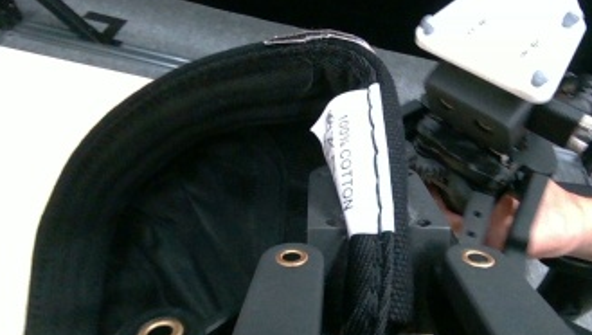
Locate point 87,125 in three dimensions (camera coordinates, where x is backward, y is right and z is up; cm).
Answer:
(-34.6, -17.7, 3.6)

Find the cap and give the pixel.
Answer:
(188,199)

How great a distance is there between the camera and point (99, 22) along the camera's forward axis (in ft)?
4.059

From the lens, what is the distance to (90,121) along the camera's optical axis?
34.9 centimetres

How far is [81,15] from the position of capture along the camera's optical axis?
4.080 ft

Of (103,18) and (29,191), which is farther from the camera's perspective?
(103,18)

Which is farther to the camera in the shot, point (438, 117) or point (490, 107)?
point (438, 117)

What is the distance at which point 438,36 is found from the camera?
159mm

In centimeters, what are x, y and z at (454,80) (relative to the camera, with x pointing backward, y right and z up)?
(-17.2, 7.2, 4.0)

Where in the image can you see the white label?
(357, 166)

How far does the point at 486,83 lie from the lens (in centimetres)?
16.5

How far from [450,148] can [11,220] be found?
11.66 inches

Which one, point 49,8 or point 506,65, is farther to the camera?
point 49,8

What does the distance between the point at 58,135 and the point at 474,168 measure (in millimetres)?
322

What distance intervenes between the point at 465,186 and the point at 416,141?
3.3 cm

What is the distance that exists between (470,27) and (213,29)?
1252mm

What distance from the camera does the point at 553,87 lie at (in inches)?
5.61

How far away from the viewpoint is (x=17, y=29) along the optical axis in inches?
46.98

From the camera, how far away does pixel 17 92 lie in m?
0.355
